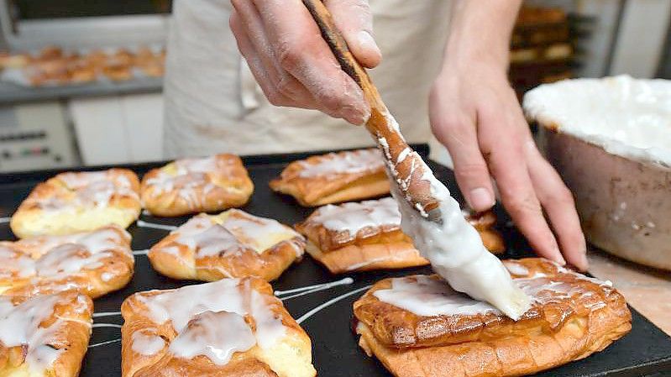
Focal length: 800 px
> What's the biggest dimension of the baked pastry at <372, 236>? Tell me briefly.
The physical length of the baked pastry at <372, 236> comes to roughly 120 mm.
> How far off is the baked pastry at <372, 236> from whoever took this picture? Tell me briefly.
Looking through the camera, the baked pastry at <372, 236> is about 478 mm away.
